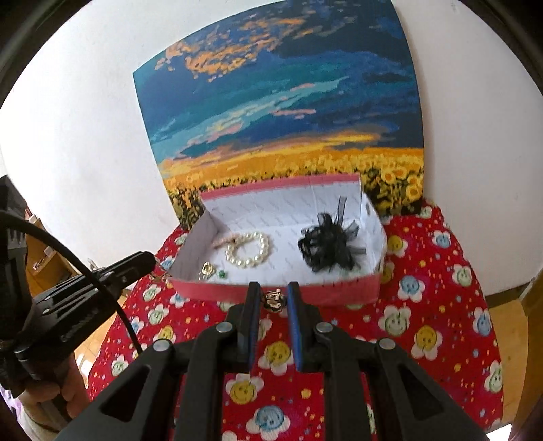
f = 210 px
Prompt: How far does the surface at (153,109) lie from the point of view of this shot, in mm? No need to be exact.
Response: approximately 308 millimeters

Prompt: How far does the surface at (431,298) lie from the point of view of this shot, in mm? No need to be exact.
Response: approximately 188 millimeters

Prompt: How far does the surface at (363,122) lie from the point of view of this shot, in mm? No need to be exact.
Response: approximately 255 millimeters

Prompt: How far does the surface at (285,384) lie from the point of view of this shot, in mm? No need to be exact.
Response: approximately 169 millimeters

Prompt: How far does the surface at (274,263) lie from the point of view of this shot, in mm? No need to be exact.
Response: approximately 303 millimeters

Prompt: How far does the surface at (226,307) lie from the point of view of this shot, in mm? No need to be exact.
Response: approximately 264 millimeters

